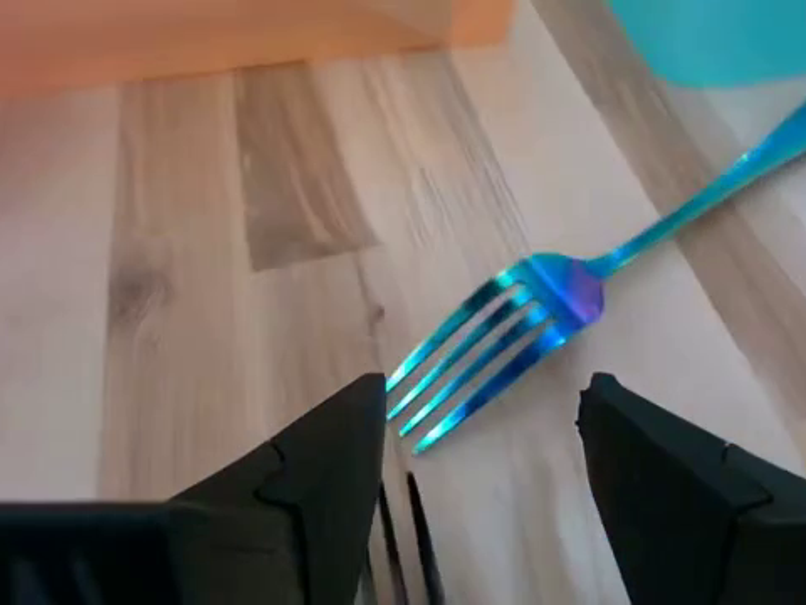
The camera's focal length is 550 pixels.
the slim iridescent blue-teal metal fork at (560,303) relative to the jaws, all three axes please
2.2 centimeters right, 0.8 centimeters up and 3.3 centimeters forward in the gripper frame.
